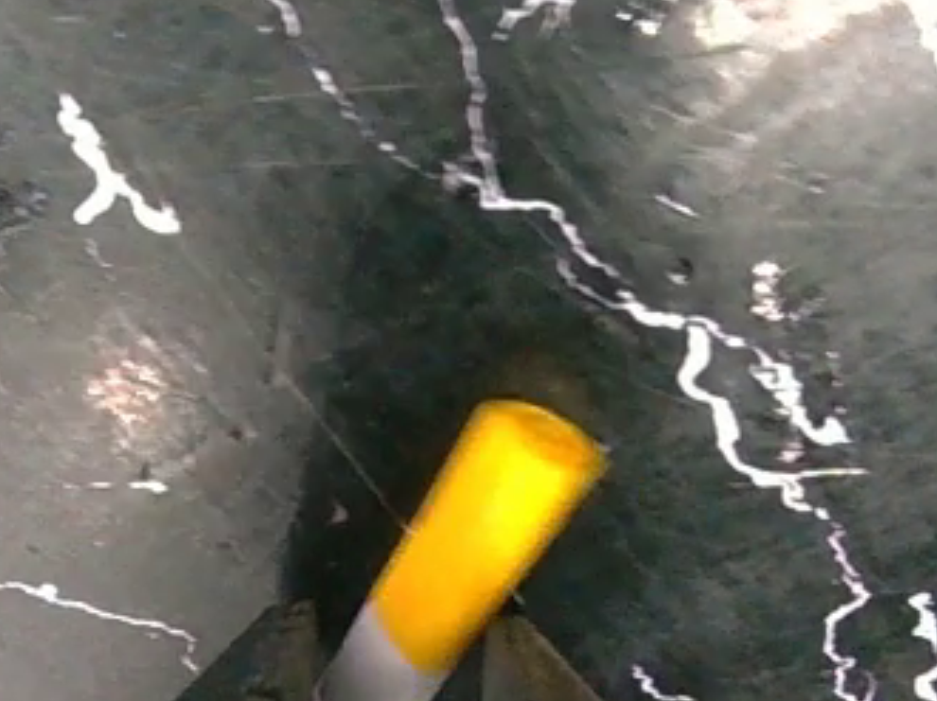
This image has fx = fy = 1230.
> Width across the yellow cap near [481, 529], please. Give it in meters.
0.014 m
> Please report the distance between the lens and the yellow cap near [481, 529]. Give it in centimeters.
13.0 cm
